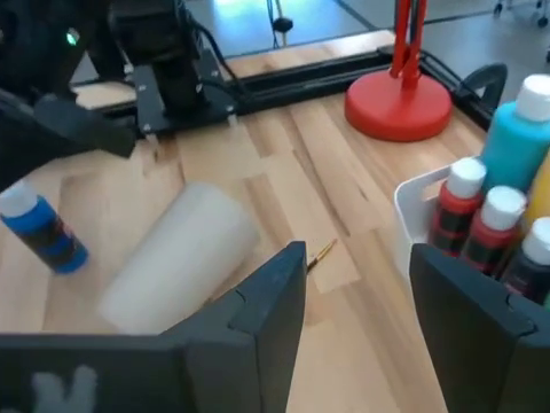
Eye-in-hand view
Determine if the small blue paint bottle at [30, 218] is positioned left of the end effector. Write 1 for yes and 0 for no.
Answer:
1
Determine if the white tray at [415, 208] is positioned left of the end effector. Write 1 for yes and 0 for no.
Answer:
0
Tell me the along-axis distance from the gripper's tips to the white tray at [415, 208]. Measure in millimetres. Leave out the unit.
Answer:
216
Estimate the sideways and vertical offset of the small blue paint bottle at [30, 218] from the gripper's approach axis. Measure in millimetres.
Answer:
left: 256, then down: 58
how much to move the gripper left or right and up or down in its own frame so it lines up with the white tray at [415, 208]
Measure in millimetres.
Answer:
right: 66, then down: 61
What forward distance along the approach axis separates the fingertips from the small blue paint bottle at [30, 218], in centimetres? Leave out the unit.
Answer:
18.3
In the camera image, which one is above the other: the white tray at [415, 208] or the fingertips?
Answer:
the white tray at [415, 208]
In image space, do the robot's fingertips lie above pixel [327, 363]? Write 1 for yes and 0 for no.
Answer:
1
